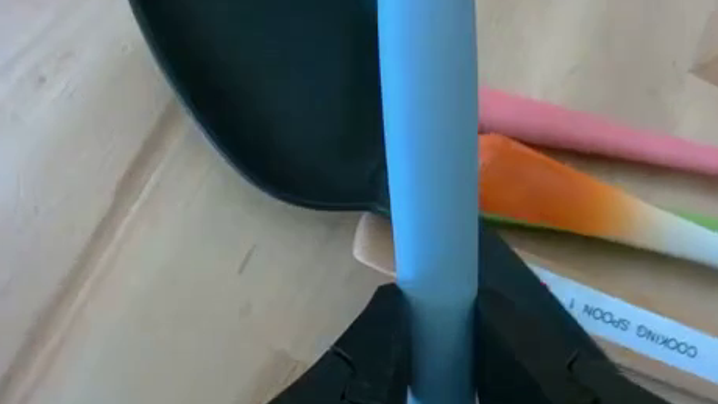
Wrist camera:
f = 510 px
The estimated depth of the spot at (x=44, y=36) from the camera is 16.5cm.
How much farther the spot at (x=149, y=147) is than the spot at (x=434, y=169) from the camera: 7.4cm.
Comparing the spot at (x=578, y=5) and the spot at (x=247, y=314), the more distant object is the spot at (x=578, y=5).
The distance between the lens and the spot at (x=125, y=173) is 15.3cm.
The distance between the lens and the spot at (x=300, y=148) is 14.9cm.
The straight-line distance between the spot at (x=149, y=147) and the spot at (x=125, y=173) is 1.0cm.
